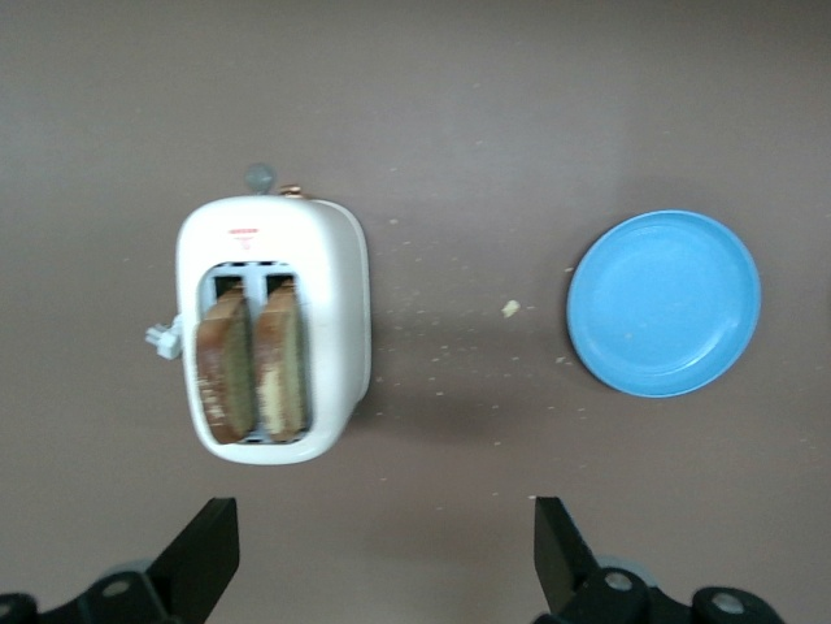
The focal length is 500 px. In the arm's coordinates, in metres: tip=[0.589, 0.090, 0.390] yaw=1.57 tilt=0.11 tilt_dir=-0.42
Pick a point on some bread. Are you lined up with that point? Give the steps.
Bread: pixel (223, 332)
Where the gripper would land: (426, 306)
Gap right in the picture ≈ -0.135 m
Gap up in the picture ≈ 0.018 m (measured in the arm's xy plane; from this camera angle, the point appears below the landing spot)
Picture right, in the arm's axes = (cos(yaw), sin(yaw)) = (cos(1.57), sin(1.57)) = (0.001, 1.000)
Picture up, in the arm's axes = (-sin(yaw), cos(yaw)) = (-1.000, 0.001)
Move = gap right × picture right + gap up × picture up = -0.135 × (0.001, 1.000) + 0.018 × (-1.000, 0.001) = (-0.018, -0.135) m
Target = tip + move = (0.589, 0.090) + (-0.018, -0.135) = (0.571, -0.045) m
Distance to move = √((-0.018)² + (-0.135)²) = 0.136 m
Lined up (within 0.02 m)? 0.136 ≥ 0.02, so no
